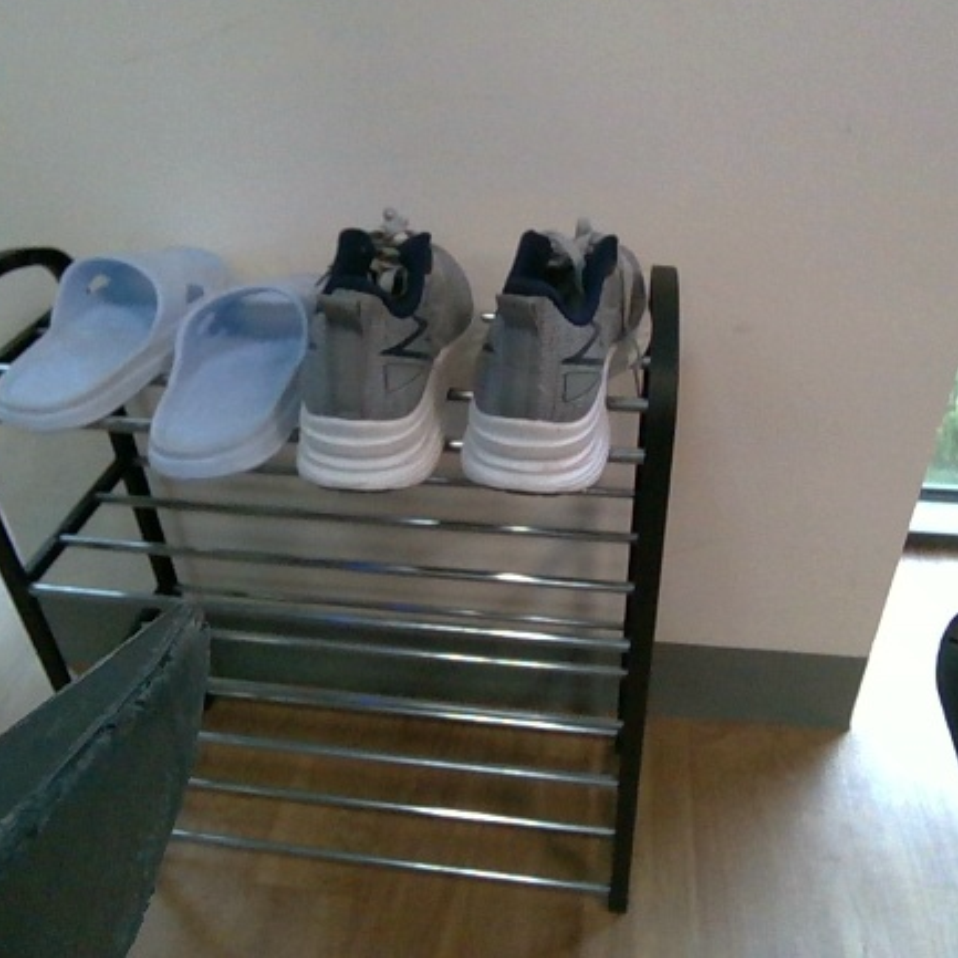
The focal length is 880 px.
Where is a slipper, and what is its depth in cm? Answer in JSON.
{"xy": [120, 306], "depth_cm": 57.3}
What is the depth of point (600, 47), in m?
0.54
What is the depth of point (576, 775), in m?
0.91
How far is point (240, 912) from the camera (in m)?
0.82
